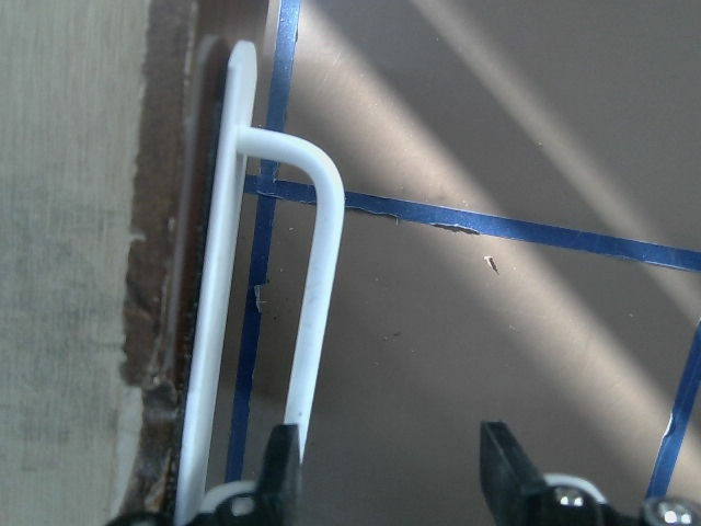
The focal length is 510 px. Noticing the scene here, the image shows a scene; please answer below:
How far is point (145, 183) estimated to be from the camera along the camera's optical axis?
0.10 m

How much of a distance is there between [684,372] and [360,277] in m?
0.18

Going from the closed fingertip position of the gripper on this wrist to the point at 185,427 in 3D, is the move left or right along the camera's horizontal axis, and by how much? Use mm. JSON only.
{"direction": "left", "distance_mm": 56}

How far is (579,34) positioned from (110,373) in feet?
0.83

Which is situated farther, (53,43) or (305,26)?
(305,26)

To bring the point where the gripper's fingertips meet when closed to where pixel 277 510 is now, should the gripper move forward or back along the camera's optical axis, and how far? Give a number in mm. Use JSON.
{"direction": "back", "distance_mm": 49}

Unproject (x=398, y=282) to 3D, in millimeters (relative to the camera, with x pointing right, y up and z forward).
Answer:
(25, -9, 273)

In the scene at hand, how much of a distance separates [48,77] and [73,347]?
0.09 metres

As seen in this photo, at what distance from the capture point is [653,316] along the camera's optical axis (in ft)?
0.86

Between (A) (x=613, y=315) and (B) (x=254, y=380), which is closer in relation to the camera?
(A) (x=613, y=315)

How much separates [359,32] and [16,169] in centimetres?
16.7

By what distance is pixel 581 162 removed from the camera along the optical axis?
253 millimetres

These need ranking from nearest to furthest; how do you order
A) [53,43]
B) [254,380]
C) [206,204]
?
[206,204] → [53,43] → [254,380]

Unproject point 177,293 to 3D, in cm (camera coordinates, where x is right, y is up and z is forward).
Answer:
(-3.9, -0.6, 11.4)

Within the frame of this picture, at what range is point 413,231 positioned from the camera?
0.878 feet

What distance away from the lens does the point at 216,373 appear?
0.14 metres

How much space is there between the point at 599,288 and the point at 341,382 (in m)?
0.15

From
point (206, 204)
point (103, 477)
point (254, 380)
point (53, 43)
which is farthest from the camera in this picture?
point (254, 380)

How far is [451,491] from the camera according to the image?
29.0 cm

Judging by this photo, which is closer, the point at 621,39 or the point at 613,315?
the point at 621,39

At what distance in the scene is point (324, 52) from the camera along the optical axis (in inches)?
10.13

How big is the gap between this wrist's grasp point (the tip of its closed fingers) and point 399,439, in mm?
135

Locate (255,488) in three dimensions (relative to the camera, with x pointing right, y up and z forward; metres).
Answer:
(-0.022, -0.052, 0.118)

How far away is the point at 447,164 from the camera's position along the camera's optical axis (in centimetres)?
26.0

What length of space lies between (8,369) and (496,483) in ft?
0.55

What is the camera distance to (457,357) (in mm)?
277

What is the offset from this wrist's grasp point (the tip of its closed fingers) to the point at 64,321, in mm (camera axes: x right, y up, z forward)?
(-113, 38, 17)
